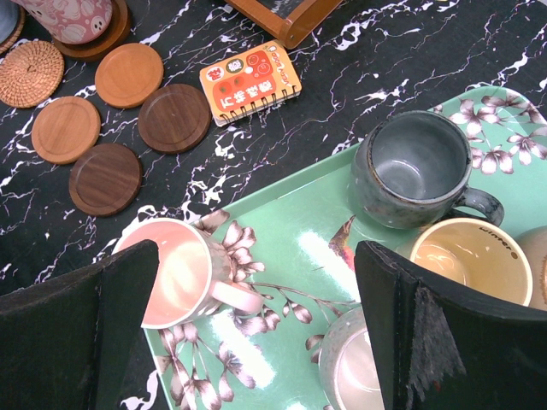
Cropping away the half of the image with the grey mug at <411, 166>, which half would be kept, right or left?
Left
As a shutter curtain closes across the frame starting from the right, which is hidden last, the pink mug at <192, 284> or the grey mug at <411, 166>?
The pink mug
